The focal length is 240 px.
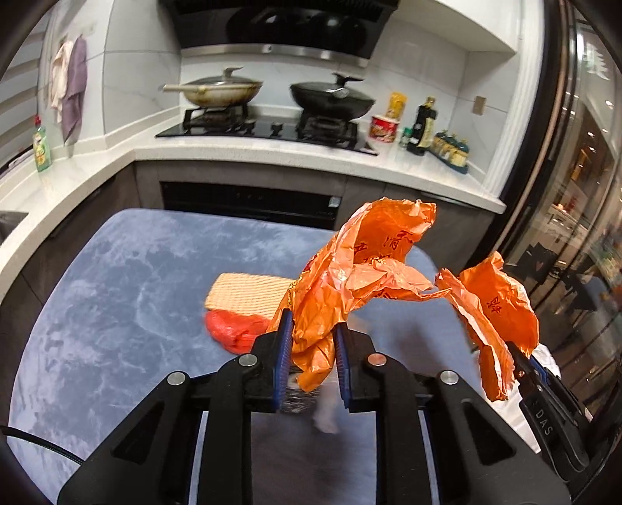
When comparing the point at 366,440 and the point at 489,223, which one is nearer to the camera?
the point at 366,440

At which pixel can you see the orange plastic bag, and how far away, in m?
(361, 272), 0.133 m

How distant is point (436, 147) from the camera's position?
966mm

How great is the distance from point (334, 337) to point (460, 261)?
3.302 feet

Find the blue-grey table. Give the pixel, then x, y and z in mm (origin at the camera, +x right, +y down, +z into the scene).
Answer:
[128,280], at (-273, 41, 280)

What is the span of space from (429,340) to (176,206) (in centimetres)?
79.1

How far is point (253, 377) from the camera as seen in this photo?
0.070 meters

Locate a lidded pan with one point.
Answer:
[218, 91]

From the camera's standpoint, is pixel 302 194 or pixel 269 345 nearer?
pixel 269 345

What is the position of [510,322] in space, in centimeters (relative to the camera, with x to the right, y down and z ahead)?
(16.2, 5.7, 14.0)

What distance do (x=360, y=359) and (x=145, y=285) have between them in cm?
32.7

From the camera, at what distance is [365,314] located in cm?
32.2

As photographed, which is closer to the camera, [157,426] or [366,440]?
[157,426]

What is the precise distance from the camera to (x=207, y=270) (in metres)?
0.329

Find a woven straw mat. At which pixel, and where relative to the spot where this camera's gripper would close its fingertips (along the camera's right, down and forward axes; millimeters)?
(248, 293), offset (-80, 17, 166)

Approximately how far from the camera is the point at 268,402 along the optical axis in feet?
0.203

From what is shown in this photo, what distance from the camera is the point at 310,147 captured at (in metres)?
0.654

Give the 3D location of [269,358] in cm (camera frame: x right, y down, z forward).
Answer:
(-1.5, 3.8, 7.9)

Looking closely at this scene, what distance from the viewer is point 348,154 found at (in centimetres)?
65.7

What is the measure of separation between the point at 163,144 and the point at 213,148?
0.177 m

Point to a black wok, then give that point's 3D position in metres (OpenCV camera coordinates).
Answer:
(332, 99), at (0.066, -0.484, 0.643)

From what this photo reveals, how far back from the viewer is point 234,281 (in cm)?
30.0
